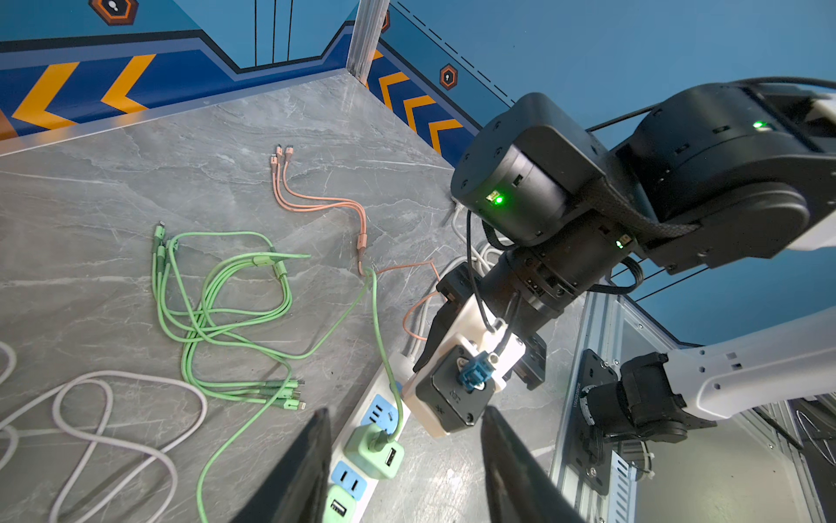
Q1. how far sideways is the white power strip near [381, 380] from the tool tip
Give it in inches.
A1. left: 1.0in

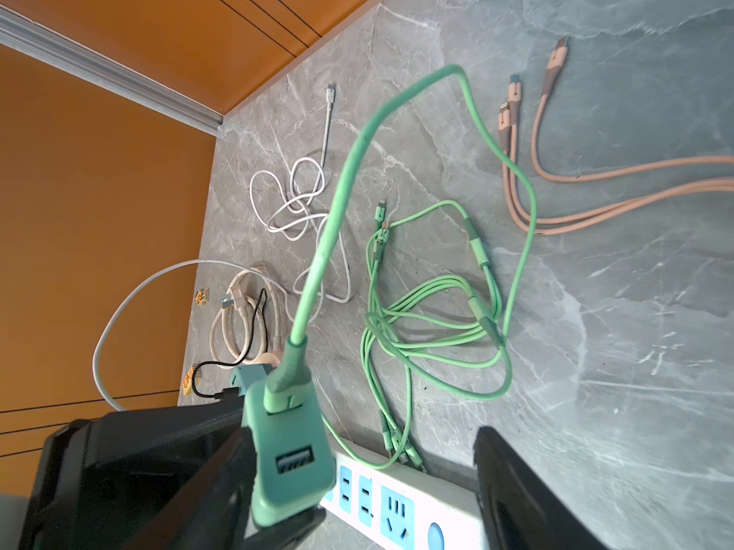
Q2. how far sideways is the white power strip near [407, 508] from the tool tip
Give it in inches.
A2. right: 1.4in

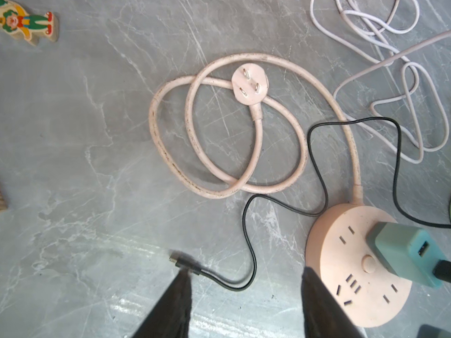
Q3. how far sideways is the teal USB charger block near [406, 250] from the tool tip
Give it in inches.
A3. right: 4.9in

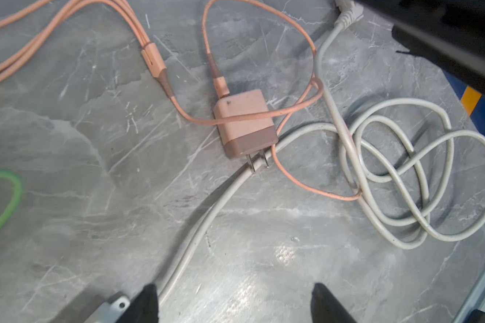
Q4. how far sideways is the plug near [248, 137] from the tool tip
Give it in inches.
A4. right: 0.5in

